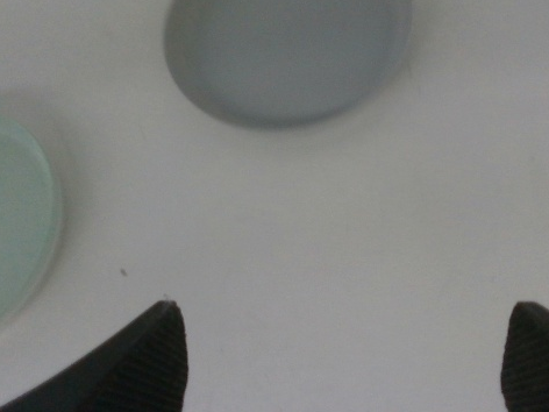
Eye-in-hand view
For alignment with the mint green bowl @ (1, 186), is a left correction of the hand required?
Yes
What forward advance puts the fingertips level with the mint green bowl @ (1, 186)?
265 millimeters
